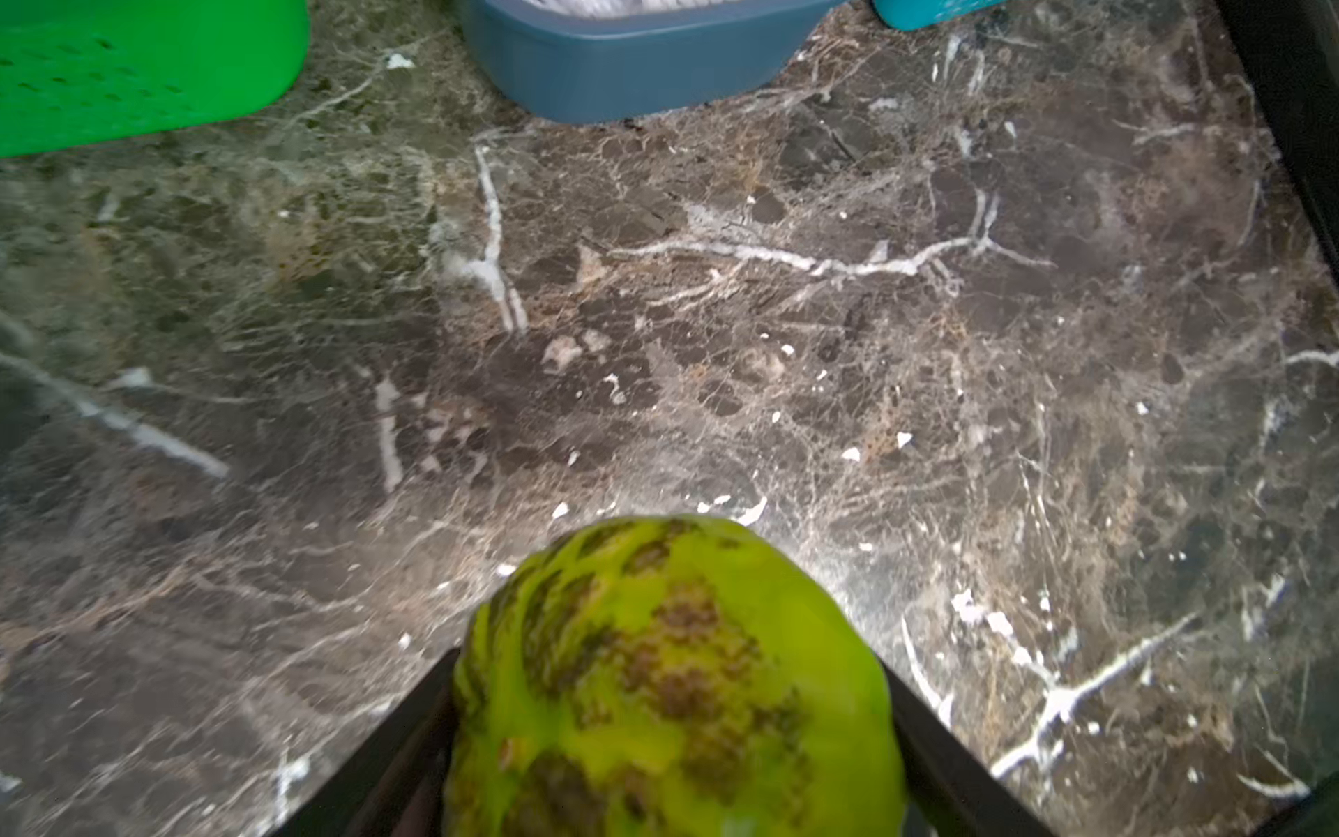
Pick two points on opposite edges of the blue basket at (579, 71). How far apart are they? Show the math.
True span: about 11.7 cm
Edge pixels: (477, 61), (786, 61)
Span in the image = 786 - 477 = 309 px
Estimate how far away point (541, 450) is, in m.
0.19
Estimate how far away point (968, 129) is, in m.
0.24
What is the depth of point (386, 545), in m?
0.17
